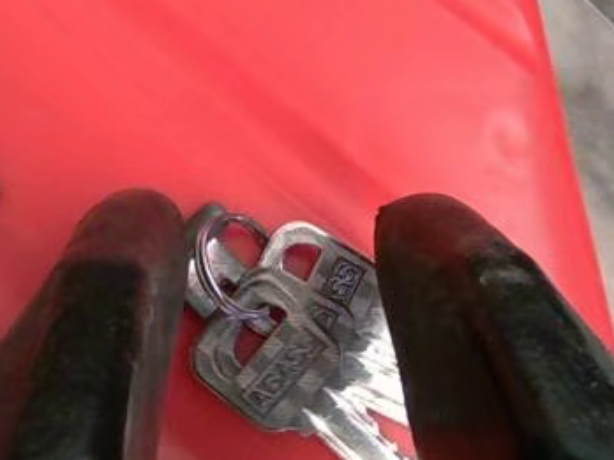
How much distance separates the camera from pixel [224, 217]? roughly 0.11 m
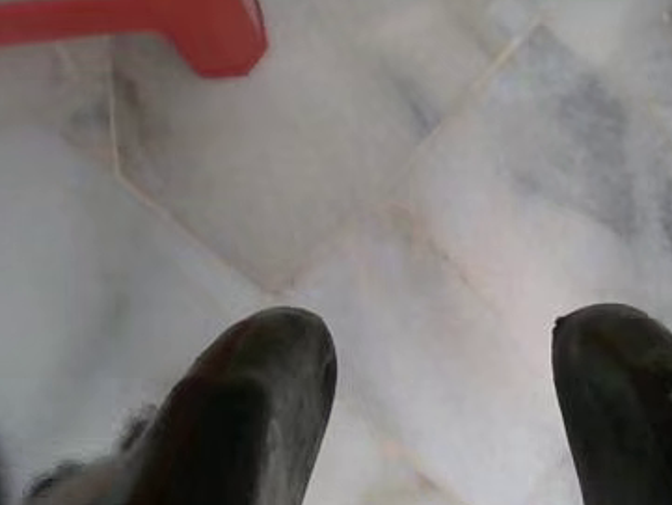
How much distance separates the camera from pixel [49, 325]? roughly 0.63 m
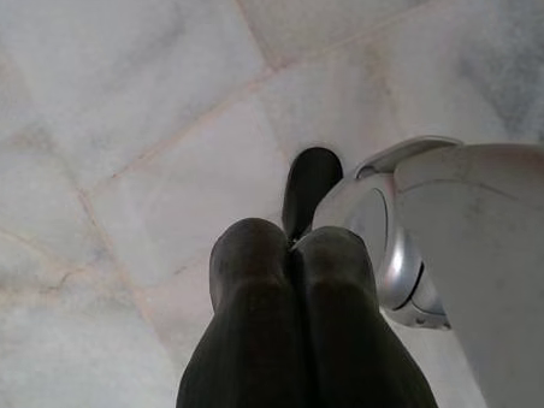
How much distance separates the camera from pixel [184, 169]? roughly 0.61 m
